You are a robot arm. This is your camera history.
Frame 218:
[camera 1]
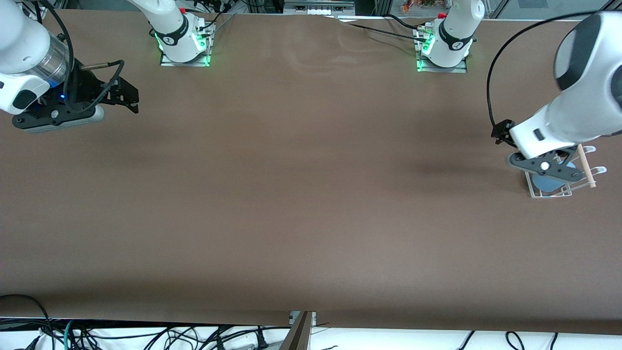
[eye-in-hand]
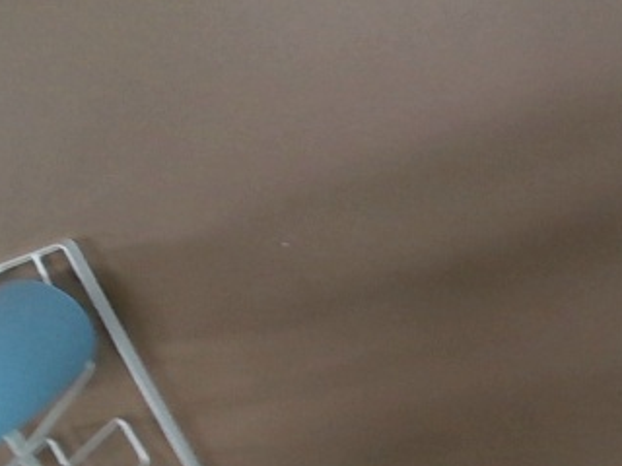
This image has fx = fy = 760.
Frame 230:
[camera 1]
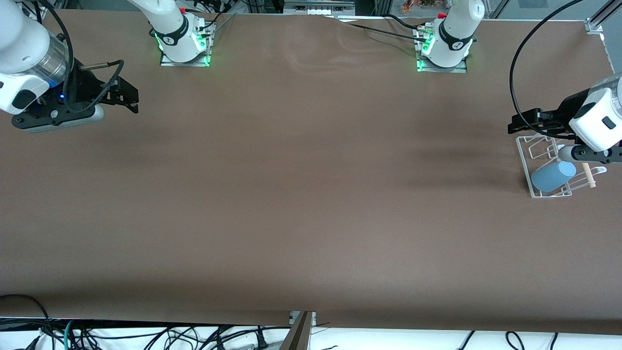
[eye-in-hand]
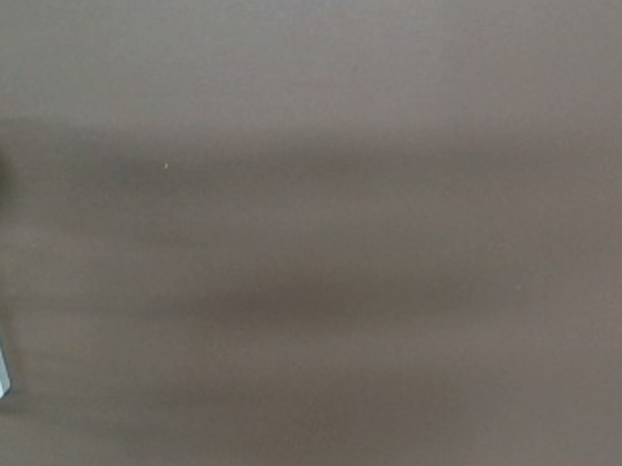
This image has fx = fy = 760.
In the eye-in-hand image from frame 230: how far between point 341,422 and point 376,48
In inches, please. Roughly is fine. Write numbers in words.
Twelve inches.
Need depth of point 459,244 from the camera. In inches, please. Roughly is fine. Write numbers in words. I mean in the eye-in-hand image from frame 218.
Twenty inches.
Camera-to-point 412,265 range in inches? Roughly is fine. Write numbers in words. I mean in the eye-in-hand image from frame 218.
Twenty inches.
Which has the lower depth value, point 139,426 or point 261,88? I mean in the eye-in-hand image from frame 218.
Point 261,88.
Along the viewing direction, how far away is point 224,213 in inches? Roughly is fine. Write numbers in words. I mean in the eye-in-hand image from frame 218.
Twenty-one inches.
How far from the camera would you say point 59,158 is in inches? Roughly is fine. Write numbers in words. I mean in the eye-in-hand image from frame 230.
Twenty-two inches.
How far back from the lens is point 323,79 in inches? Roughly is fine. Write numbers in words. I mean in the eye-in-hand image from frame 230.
Twenty-one inches.
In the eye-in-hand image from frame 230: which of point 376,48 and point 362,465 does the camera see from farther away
Point 362,465.
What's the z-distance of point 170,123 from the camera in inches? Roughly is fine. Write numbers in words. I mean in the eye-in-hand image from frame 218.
Twenty-one inches.
